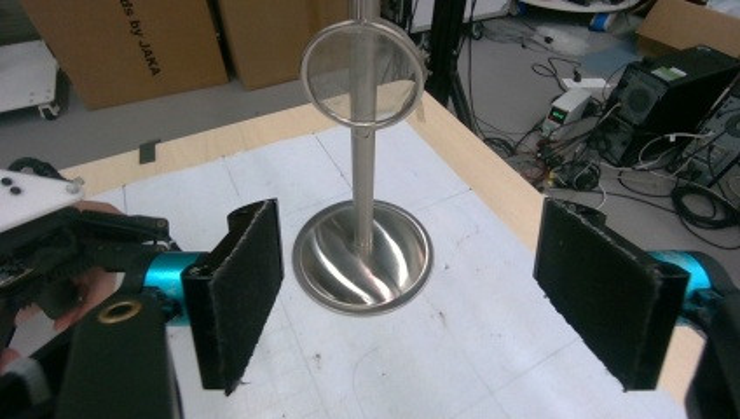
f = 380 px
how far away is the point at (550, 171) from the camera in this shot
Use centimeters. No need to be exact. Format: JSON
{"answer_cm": 140}
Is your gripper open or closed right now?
Your gripper is open.
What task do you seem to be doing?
Probably reaching to grasp a metal stand.
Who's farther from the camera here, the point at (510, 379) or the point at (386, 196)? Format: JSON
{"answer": "point at (386, 196)"}
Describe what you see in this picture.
A shiny metal stand with a round base and a ring on its pole sits on a white-covered wooden table between two black gripper fingers, with cardboard boxes, cables and electronic equipment on the floor behind.
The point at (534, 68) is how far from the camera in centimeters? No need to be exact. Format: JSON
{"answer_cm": 196}
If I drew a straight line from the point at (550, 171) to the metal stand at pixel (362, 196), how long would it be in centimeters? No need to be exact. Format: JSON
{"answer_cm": 126}
